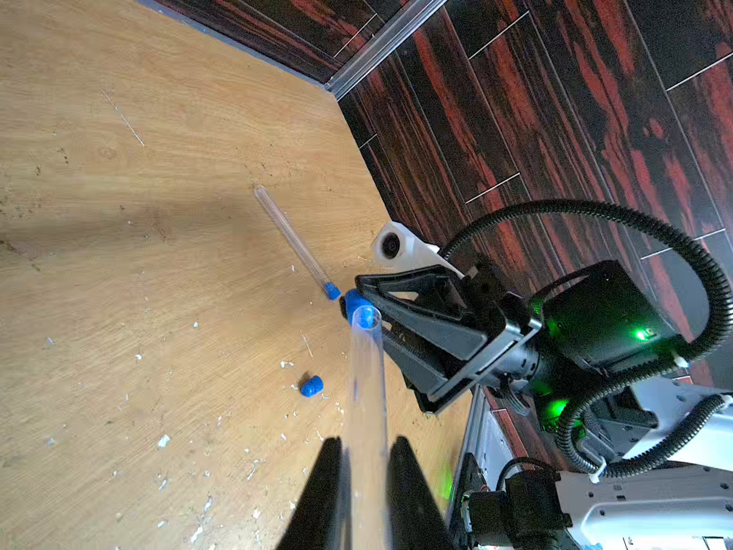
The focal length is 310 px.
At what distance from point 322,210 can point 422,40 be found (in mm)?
417

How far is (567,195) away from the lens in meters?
0.585

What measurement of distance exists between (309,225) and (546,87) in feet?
1.611

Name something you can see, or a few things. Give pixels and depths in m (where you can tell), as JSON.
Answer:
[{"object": "fitted stopper", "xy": [331, 291]}, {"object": "held tube", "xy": [367, 381]}, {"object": "capped tube", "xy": [290, 239], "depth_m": 0.385}]

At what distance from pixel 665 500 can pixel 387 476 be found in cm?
45.9

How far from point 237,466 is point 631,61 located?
76.0cm

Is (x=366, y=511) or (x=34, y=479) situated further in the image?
(x=34, y=479)

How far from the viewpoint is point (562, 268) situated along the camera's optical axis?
614 mm

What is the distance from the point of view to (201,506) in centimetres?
21.1

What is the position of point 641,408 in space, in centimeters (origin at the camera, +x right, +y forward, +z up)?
(20.5, 23.3, -9.3)

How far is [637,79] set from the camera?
1.694 feet

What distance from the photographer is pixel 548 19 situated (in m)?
0.544

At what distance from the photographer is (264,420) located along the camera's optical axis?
27.2 centimetres

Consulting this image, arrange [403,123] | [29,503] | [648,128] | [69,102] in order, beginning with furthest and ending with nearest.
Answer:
1. [403,123]
2. [648,128]
3. [69,102]
4. [29,503]

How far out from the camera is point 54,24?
0.250 m

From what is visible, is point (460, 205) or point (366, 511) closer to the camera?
point (366, 511)

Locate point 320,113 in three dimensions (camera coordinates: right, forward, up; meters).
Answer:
(-0.089, 0.599, 0.293)

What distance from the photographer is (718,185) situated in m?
0.504
